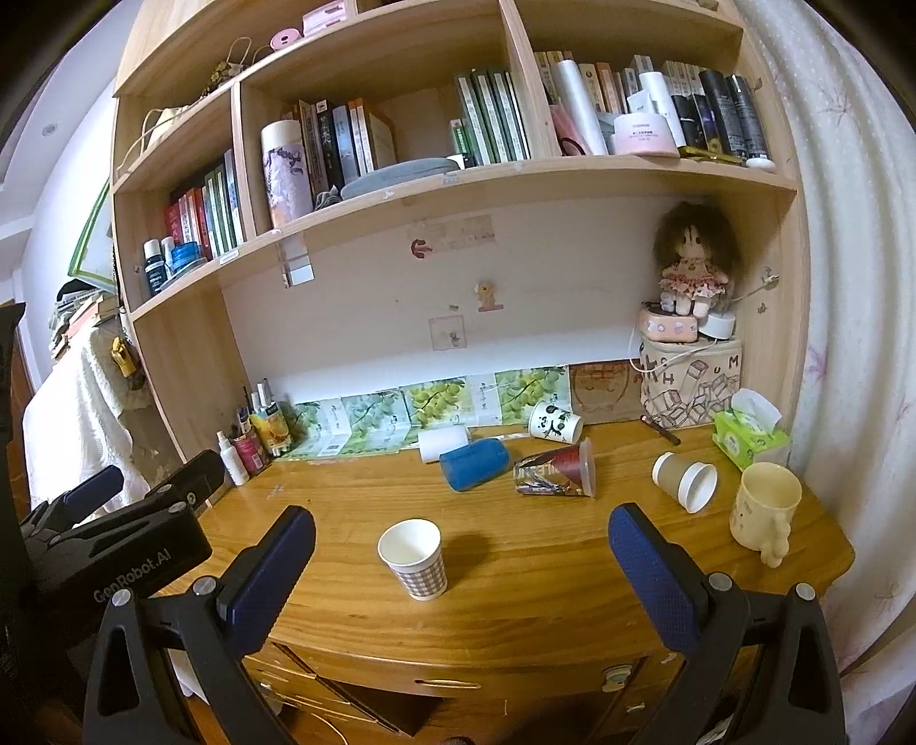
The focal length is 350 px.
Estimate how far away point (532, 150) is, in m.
0.389
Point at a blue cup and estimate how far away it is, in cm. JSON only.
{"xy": [474, 462], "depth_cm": 56.7}
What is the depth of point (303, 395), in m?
0.827
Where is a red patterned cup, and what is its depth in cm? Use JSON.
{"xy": [556, 471], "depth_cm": 48.1}
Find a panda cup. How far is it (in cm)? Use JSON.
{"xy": [553, 423], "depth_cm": 62.9}
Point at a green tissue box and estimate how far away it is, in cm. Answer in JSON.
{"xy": [749, 437], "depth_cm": 42.0}
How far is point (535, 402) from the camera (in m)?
0.770
